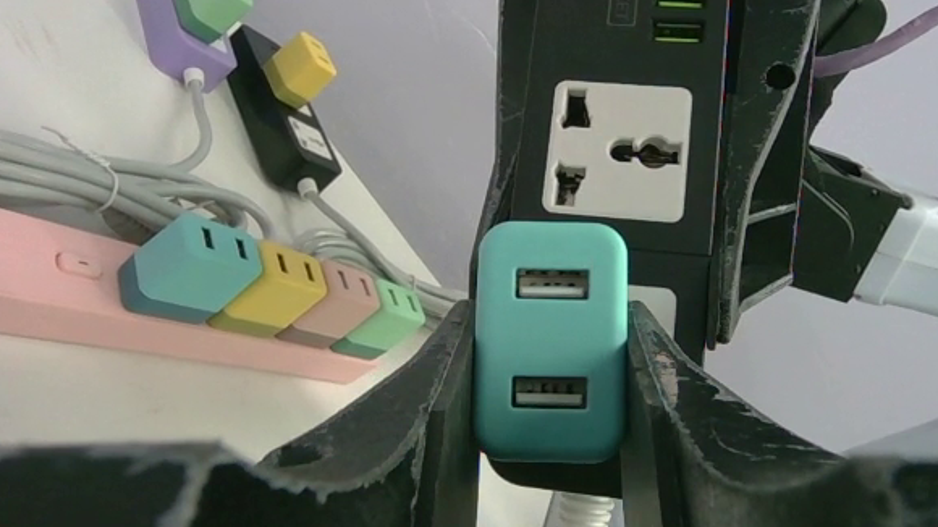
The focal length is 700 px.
### Horizontally in the photo, is the path from the teal plug at 553,262 to the yellow plug at 287,290 to the right or to the left?
left

### Would the robot find the teal plug at 553,262 too wide for its fingers, which open to 1.3 cm? Return a boolean.
true

### Is the yellow plug at 287,290 a place that the teal plug at 553,262 reaches by moving closer to the camera or farther from the camera?
farther

